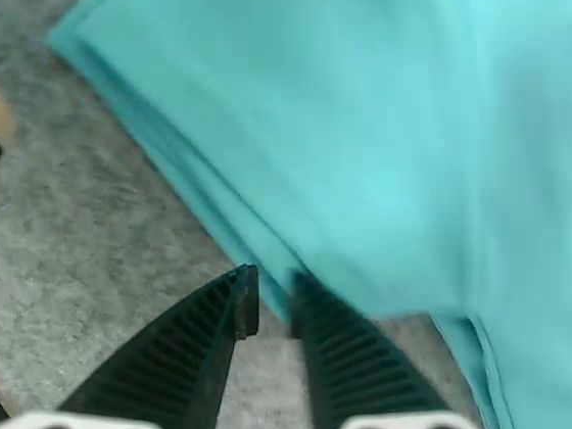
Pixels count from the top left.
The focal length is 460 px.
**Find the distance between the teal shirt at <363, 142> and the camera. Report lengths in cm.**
Looks like 13.1 cm.

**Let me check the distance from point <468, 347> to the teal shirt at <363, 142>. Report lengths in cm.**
That's roughly 8.1 cm.

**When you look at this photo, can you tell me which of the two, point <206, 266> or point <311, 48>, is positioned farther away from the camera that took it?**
Probably point <206, 266>.

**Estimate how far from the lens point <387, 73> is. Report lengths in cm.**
Approximately 12.4 cm.

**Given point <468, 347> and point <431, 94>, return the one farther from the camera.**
Point <468, 347> is further away.

